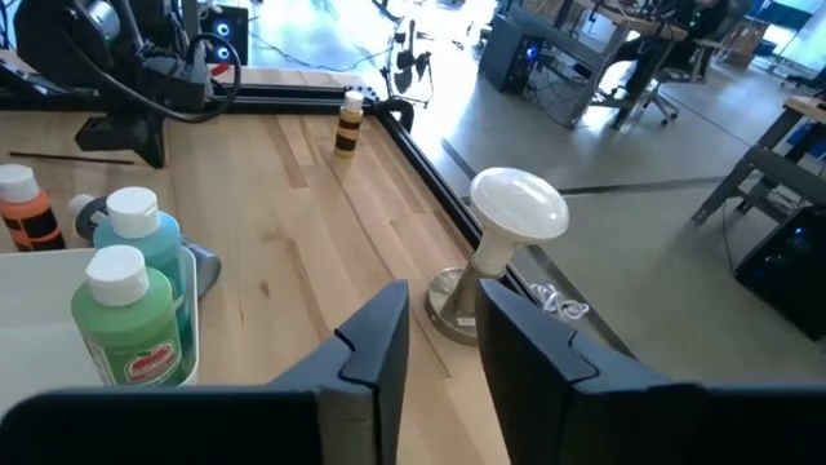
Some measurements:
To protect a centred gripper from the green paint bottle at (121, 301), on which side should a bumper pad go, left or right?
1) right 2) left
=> 2
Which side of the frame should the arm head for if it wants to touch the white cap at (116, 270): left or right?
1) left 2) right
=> 1
